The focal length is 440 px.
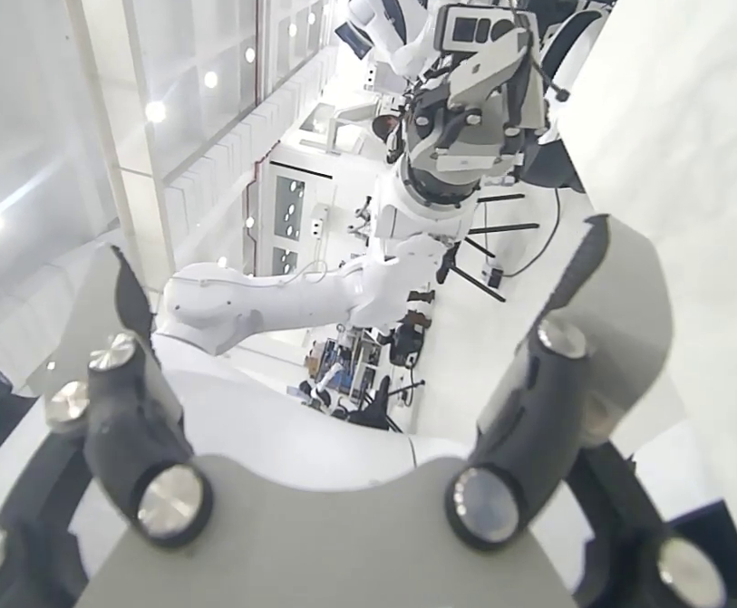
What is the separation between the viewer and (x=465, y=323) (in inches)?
132.80

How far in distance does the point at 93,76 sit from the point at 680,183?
4.731m

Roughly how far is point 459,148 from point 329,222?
229.12 inches

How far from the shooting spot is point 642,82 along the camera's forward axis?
0.360 meters

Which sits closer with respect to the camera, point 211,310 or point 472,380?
point 211,310

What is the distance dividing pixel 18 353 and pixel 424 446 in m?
5.611

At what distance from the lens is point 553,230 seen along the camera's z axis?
2138 mm

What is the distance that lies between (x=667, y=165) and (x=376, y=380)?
4207 millimetres

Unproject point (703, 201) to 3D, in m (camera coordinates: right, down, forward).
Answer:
(0.219, -0.070, 0.273)

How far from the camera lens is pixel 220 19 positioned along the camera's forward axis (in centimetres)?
443.3

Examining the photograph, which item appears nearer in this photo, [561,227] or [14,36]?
[561,227]

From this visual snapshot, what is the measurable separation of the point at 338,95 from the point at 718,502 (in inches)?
243.05

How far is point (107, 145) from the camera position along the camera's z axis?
3956 millimetres

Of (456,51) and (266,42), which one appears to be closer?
(456,51)

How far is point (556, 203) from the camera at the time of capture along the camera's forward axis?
2.182 meters

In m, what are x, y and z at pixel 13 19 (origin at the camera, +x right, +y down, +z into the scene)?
(-2.816, -2.237, 2.655)

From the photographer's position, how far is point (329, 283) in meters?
0.663

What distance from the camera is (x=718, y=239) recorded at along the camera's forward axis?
0.258 m

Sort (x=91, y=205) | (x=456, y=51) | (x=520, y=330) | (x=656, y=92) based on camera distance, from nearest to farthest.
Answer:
1. (x=456, y=51)
2. (x=656, y=92)
3. (x=520, y=330)
4. (x=91, y=205)

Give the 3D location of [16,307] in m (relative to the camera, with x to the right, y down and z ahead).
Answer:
(-3.748, 0.027, 4.172)

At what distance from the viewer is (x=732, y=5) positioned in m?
0.267

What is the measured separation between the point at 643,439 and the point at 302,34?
6.507 meters

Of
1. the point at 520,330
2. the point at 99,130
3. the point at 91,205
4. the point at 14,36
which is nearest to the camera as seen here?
the point at 520,330
